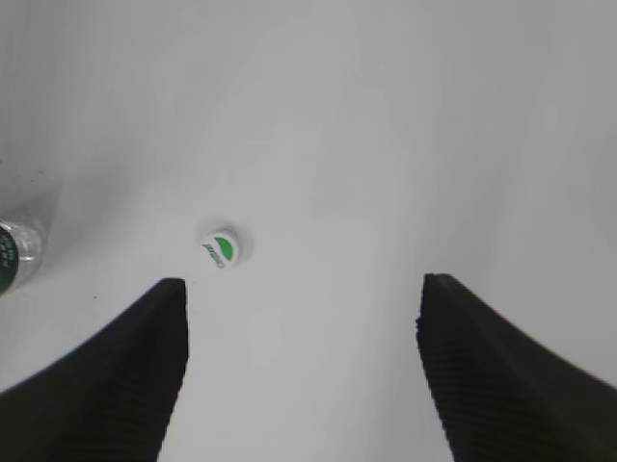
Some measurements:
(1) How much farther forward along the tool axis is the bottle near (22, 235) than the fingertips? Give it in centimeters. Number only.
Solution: 22.6
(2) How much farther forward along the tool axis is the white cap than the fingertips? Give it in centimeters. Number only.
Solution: 22.1
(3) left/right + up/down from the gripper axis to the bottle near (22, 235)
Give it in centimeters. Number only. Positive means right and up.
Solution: (-21.0, -9.1)
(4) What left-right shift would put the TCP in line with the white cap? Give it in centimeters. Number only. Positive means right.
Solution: -6.0
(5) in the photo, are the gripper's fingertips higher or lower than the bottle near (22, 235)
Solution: lower
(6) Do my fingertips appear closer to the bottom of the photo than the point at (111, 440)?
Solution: no
